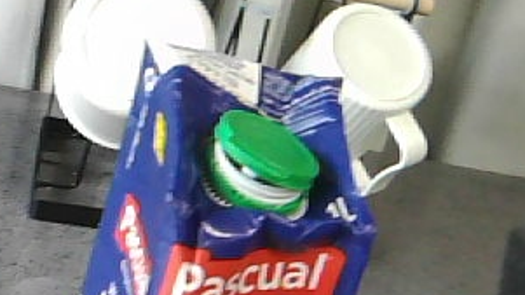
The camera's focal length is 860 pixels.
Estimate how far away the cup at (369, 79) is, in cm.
50.2
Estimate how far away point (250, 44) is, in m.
0.519
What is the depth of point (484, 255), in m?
0.630
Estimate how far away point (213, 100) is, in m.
0.241
